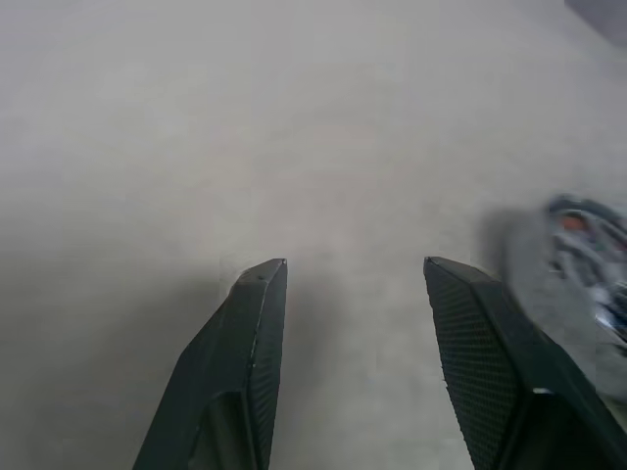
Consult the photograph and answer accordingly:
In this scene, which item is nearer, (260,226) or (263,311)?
(263,311)

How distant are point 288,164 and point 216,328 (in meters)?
0.113

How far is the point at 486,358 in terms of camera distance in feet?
0.219

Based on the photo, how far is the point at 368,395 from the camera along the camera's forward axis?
110mm

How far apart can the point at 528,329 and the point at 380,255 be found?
9.1 centimetres

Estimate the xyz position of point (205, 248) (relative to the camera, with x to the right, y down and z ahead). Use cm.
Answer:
(-3.7, 0.4, 13.2)

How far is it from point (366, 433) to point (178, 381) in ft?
0.196

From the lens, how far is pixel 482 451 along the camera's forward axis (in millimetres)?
68

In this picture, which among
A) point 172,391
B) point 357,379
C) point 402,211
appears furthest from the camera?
point 402,211

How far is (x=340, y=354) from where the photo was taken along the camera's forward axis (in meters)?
0.117

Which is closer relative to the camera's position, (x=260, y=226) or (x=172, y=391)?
(x=172, y=391)

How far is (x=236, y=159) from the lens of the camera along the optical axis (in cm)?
16.3

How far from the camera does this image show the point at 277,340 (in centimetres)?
8.4

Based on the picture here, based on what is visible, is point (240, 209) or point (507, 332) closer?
point (507, 332)

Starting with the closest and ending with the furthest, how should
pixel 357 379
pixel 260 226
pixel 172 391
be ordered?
1. pixel 172 391
2. pixel 357 379
3. pixel 260 226

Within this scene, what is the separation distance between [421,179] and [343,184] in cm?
4.8

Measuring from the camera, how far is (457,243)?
176 millimetres

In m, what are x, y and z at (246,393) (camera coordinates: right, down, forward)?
(-0.010, 0.025, 0.059)

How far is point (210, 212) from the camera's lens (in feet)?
0.467

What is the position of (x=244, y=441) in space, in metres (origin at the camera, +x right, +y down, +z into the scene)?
(-0.011, 0.034, 0.063)

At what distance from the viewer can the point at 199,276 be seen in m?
0.123

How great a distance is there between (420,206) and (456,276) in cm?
10.9
